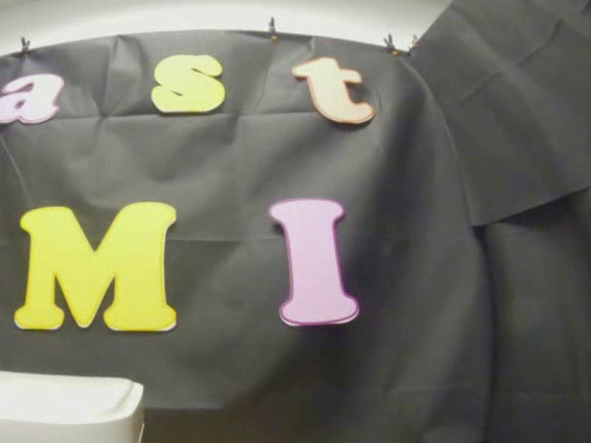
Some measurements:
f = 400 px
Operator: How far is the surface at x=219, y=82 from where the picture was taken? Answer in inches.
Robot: 37.7in
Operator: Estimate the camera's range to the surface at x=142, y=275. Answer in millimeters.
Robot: 706mm
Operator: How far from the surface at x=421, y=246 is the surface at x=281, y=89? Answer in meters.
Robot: 0.548m
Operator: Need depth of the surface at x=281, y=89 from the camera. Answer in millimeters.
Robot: 968mm
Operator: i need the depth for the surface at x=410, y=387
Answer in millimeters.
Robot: 732mm
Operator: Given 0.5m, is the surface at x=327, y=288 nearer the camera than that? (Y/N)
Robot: N
